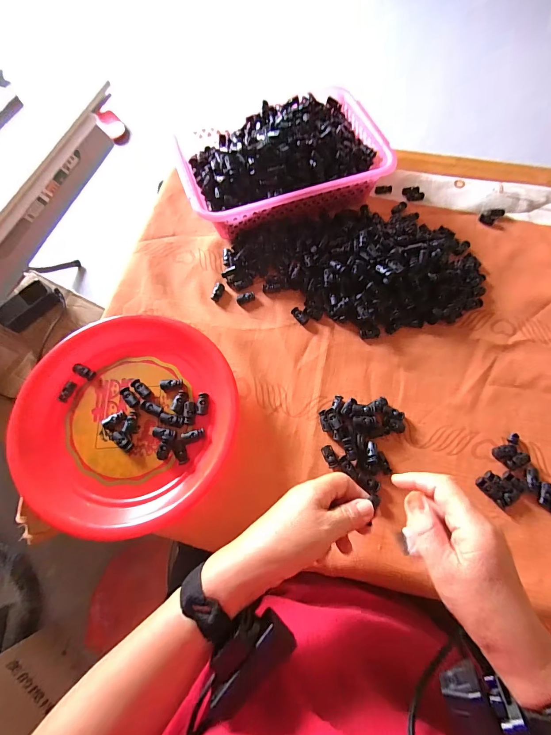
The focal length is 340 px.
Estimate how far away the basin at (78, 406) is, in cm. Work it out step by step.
Edge pixels: (7, 428), (236, 428)
Real span: about 28.0 cm
Span in pixels = 236 - 7 = 229 px
Distance from the camera = focal length * real span / span in pixels = 340 * 28.0 / 229 = 41.6 cm
